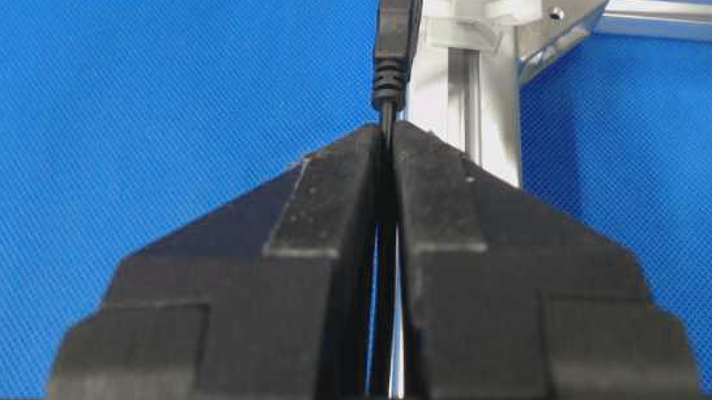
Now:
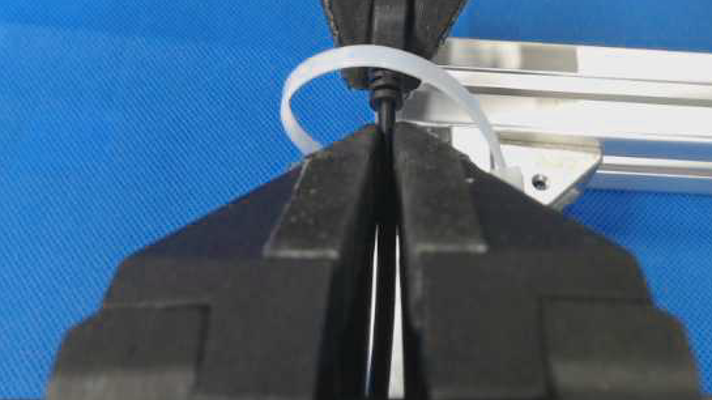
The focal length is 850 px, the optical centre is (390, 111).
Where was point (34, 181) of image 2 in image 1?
[108, 20]
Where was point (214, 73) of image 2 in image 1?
out of view
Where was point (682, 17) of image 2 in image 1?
out of view
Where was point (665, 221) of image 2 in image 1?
[665, 63]
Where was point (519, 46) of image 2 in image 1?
out of view
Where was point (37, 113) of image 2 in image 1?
out of view
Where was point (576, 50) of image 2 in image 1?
out of view
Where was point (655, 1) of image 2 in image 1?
out of view
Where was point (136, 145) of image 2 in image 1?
out of view
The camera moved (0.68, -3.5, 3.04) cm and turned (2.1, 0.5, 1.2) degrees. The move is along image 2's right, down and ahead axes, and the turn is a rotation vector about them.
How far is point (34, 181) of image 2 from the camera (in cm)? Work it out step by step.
In image 1: (108, 20)
Lens distortion: small
Without the rotation = (108, 20) rotated by (-2.1, -0.5, -1.2) degrees = (99, 57)
Disparity in y = 57 - 181 = -124 px
Pixels from centre = 57 - 111 = -54 px
Depth = (focal length * move down - pixels from centre * move ahead) / disparity = (850 * (-3.5) - (-54) * 3.04) / (-124) = (-2975 - (-164.16)) / (-124) = -2810.84 / (-124) = 22.7 cm
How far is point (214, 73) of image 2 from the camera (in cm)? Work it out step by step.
In image 1: out of view, so can't triangulate
Depth ~ 24.5 cm
